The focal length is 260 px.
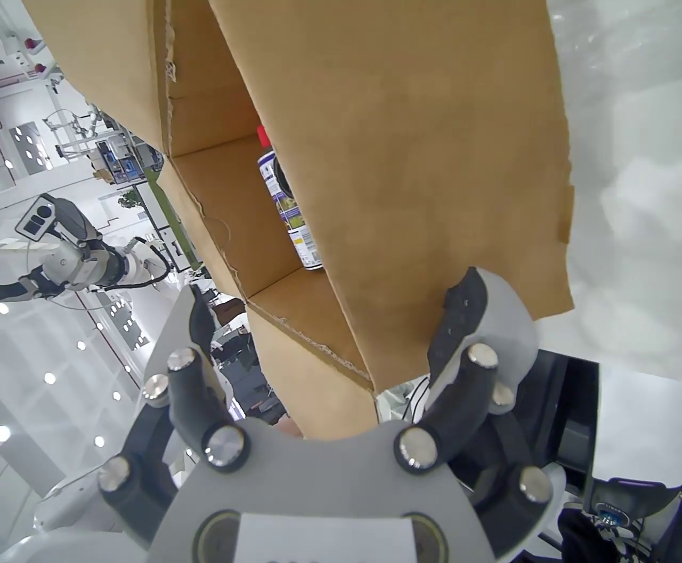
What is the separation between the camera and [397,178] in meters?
0.106

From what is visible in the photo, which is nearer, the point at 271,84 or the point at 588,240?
the point at 271,84

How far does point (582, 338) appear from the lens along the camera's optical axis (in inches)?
7.35

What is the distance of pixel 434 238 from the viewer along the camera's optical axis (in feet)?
0.377

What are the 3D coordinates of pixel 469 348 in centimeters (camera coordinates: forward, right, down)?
(7.4, 4.2, 2.3)

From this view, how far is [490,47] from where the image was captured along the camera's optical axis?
0.314ft

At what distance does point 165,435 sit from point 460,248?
0.435 feet

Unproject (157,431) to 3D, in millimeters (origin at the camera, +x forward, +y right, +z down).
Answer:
(69, -49, 46)

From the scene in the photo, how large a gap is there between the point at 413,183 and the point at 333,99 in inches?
1.83

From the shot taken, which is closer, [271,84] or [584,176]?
[271,84]

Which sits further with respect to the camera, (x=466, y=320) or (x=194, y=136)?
(x=194, y=136)

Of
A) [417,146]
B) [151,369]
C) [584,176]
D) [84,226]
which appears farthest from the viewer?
[84,226]

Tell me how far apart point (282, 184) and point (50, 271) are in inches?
13.08

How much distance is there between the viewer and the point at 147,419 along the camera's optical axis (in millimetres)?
71

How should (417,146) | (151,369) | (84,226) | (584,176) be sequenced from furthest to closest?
(84,226) > (584,176) > (417,146) > (151,369)

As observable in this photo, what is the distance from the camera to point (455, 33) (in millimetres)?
93

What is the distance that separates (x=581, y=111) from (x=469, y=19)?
9.7 centimetres

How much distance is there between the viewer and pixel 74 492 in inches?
14.57

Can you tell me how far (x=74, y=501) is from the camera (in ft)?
1.173

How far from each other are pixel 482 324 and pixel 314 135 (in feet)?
0.301

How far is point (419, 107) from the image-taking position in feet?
0.327

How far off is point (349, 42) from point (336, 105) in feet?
0.076

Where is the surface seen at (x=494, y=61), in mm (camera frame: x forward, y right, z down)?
(98, 70, -88)
